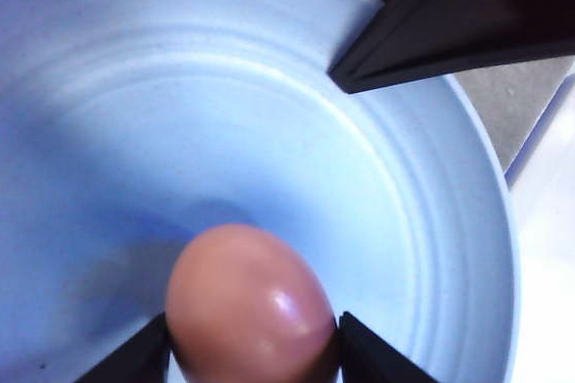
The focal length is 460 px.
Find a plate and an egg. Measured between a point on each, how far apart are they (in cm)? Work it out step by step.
Plate: pixel (115, 112), depth ~ 13.9 cm
Egg: pixel (251, 324), depth ~ 10.8 cm
Gap across the image ~ 7.0 cm
Depth gap = 13.9 - 10.8 = 3.1 cm
Total distance = sqrt(gap across the image**2 + depth gap**2) = sqrt(7.0**2 + 3.1**2) = 7.7 cm
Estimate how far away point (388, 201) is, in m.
0.171
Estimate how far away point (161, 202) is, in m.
0.145
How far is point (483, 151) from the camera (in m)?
0.162
